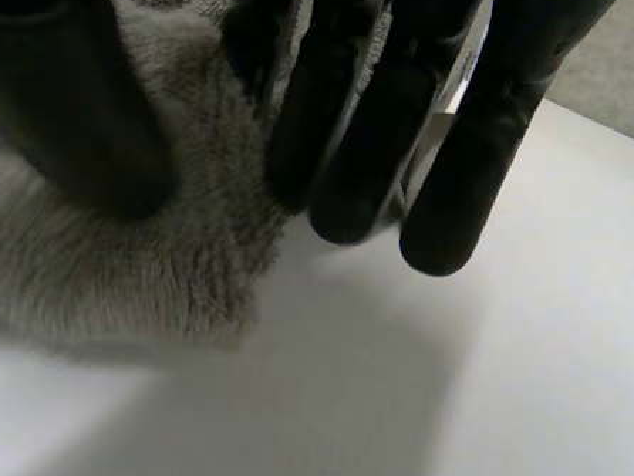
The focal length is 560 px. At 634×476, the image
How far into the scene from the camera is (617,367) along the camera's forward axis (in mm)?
252

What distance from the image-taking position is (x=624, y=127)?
568 millimetres

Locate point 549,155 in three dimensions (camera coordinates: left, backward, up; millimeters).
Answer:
(-172, -435, 61)

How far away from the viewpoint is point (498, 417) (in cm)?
21.2

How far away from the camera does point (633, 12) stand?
1.756 ft

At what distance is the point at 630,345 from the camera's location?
0.265m

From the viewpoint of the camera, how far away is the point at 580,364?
24.7cm

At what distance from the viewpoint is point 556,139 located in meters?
0.475

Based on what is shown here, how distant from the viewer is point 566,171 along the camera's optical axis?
16.30 inches

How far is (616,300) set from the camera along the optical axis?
0.938 ft

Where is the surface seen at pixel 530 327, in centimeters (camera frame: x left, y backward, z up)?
(-9.4, -25.4, -4.0)
